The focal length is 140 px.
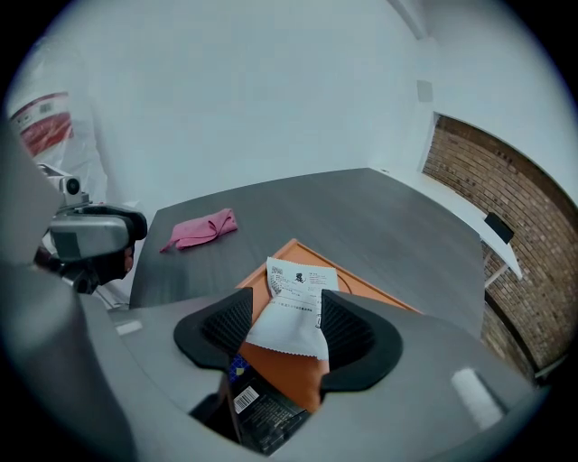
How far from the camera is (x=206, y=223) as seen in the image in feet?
0.94

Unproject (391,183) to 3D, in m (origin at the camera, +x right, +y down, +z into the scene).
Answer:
(0.531, -0.225, 0.596)

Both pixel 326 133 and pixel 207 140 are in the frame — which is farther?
pixel 326 133

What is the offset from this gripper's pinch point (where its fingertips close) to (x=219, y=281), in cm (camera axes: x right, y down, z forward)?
(-11.2, 4.0, 10.5)

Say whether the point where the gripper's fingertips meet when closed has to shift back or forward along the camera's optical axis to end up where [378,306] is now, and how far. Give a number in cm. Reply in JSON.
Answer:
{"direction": "back", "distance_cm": 4.9}

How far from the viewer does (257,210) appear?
0.37m

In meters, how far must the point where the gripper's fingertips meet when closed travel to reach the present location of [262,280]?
0.04

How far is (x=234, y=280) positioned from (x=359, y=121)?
856 mm

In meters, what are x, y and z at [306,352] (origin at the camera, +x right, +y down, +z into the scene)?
(0.014, 0.099, 0.085)

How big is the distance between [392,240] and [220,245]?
0.40 metres

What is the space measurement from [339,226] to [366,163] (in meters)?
0.70

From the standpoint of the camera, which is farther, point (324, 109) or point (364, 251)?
point (324, 109)

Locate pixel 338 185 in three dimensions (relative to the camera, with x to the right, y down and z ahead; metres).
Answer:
(0.198, -0.167, 0.522)

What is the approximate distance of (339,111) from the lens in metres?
0.48

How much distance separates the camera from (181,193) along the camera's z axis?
391 mm

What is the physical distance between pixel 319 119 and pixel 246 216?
48.9 centimetres

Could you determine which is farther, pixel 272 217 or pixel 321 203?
pixel 321 203

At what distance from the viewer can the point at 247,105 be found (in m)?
0.33

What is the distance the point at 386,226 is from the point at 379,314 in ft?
1.20

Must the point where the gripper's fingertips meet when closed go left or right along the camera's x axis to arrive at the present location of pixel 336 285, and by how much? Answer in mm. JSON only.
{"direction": "right", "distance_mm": 58}

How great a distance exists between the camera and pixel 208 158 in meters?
0.38

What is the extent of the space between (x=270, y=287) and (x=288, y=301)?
2.5cm

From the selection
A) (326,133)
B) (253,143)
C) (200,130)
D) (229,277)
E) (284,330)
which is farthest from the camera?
(326,133)

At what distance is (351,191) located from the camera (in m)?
0.48

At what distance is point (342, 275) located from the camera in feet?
0.49

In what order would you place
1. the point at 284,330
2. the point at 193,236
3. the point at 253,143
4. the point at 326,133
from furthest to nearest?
the point at 326,133, the point at 253,143, the point at 193,236, the point at 284,330

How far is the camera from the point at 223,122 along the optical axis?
336 millimetres
